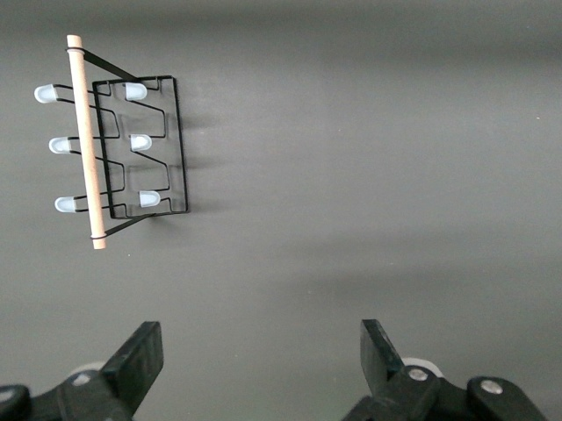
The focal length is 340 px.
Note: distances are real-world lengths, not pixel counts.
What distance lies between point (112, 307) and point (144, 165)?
265 mm

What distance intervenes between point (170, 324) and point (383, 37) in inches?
24.49

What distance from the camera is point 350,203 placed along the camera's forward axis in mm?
598

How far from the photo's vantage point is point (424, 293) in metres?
0.625

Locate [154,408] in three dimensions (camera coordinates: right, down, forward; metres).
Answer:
(-0.246, 0.369, 0.641)

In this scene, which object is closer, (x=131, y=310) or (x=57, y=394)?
(x=57, y=394)

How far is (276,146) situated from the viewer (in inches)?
22.87

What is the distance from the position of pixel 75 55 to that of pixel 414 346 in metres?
0.698

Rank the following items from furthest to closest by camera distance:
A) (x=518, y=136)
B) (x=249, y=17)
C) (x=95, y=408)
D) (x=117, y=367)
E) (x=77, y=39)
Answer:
(x=518, y=136) → (x=249, y=17) → (x=77, y=39) → (x=117, y=367) → (x=95, y=408)

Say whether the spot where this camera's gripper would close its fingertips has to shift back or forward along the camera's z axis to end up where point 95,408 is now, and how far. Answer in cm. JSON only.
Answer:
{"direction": "back", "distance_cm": 7.8}

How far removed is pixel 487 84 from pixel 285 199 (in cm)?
39.7

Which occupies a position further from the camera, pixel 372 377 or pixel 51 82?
pixel 51 82

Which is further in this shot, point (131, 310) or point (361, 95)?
point (131, 310)

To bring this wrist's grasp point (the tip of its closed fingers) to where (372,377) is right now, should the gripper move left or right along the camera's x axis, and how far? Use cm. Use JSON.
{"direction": "right", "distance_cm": 4.4}

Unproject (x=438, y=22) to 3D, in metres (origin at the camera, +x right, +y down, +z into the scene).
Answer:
(0.257, -0.319, 0.559)

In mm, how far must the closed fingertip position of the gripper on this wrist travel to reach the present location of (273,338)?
494

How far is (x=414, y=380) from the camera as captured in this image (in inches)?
3.98

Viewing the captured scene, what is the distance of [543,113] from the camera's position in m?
0.585

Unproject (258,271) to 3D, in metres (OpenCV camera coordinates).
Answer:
(-0.045, 0.102, 0.611)

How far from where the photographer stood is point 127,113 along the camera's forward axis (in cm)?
56.7

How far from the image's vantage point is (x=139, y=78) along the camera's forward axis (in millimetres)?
555

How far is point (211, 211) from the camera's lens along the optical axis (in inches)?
23.36

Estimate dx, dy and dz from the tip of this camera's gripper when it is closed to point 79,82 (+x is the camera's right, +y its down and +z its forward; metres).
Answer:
(-0.227, -0.216, 0.228)

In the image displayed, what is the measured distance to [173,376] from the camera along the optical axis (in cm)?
63.4

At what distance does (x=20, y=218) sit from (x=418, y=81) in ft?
2.374

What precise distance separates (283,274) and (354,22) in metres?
0.445

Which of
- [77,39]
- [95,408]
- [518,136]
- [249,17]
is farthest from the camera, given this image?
[518,136]
